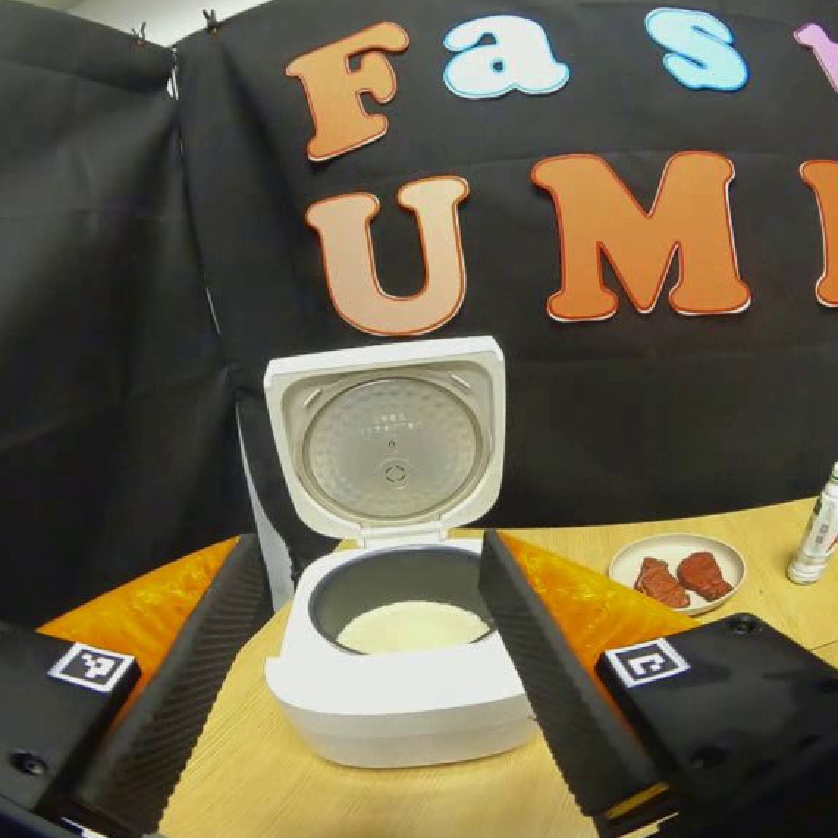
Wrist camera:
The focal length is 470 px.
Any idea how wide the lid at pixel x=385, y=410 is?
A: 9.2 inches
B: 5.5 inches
A
